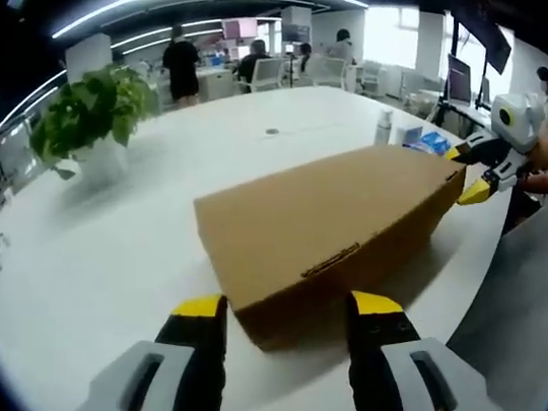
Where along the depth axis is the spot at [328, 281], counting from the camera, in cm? About 10.9 cm.
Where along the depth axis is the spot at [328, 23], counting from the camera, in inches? That's 167.9 in.
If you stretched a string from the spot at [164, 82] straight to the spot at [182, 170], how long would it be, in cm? About 293.0 cm.
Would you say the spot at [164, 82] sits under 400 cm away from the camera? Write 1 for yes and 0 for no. 1
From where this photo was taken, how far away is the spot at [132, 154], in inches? 21.9 in from the camera.
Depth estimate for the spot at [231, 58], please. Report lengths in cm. Looks like 278.3 cm.
